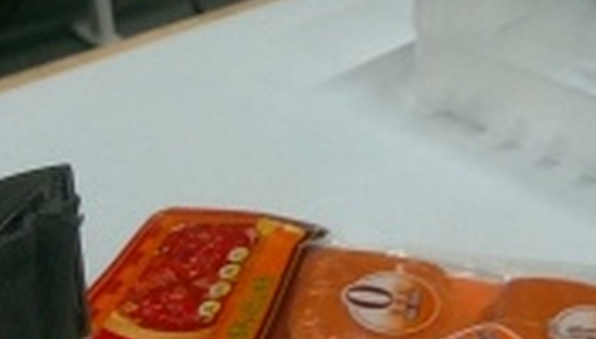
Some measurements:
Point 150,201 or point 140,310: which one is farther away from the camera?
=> point 150,201
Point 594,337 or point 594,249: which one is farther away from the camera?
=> point 594,249
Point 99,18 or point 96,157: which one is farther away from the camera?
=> point 99,18
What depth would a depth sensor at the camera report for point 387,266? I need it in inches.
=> 11.9 in
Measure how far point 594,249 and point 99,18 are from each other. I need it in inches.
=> 68.4 in
